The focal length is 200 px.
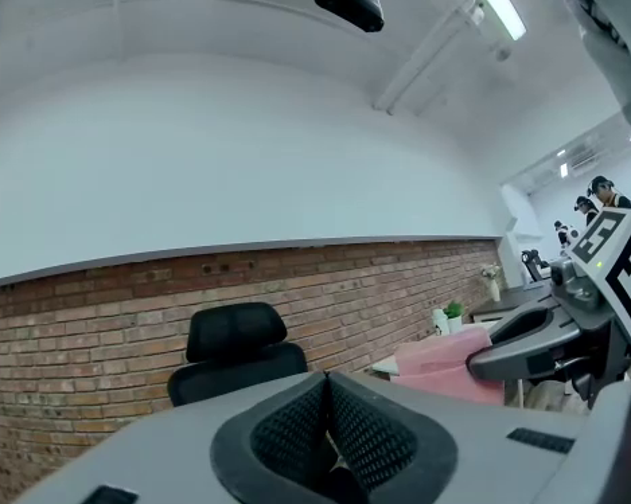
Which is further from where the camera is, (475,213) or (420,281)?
(475,213)

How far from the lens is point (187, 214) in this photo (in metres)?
0.828

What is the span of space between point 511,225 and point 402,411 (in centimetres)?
391.5

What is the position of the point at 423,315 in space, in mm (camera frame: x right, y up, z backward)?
(808, -462, -1352)

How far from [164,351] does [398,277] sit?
1.457 m

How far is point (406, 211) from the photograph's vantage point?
4.848 feet

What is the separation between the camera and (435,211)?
1.672 metres

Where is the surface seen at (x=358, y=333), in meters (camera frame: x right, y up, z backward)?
(0.245, -0.466, -1.076)

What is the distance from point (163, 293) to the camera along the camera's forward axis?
0.780m

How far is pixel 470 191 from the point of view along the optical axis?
7.369 feet

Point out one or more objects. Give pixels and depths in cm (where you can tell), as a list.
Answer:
- chair (237, 351): 70.0 cm
- cloth (452, 364)

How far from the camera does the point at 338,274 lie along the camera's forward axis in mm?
1193

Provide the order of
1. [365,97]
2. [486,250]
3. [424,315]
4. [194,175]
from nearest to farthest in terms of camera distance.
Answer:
[194,175] → [424,315] → [365,97] → [486,250]

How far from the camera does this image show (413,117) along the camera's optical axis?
2224mm

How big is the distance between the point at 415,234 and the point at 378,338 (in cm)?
81.0

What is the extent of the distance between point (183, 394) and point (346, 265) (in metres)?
1.056

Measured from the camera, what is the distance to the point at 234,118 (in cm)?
114.4

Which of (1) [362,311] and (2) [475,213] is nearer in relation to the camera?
(1) [362,311]
